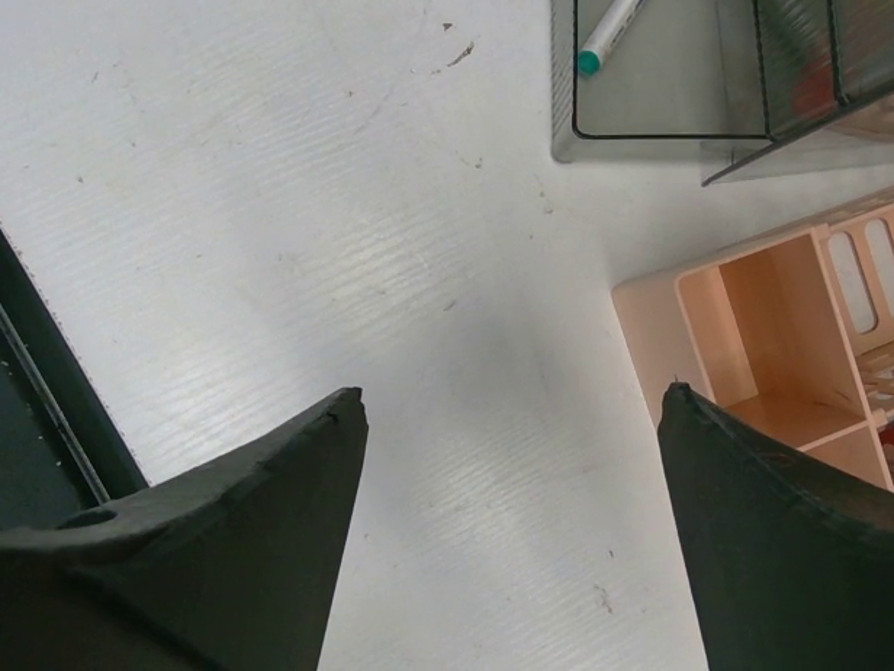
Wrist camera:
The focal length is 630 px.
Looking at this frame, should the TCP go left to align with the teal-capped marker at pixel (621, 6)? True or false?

false

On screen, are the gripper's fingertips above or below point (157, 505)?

above

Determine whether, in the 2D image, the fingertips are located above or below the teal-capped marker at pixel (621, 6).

below

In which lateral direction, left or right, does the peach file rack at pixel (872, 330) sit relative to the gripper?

right

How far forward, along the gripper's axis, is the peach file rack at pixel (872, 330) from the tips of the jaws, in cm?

14.0 cm

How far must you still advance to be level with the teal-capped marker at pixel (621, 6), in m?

0.240 m

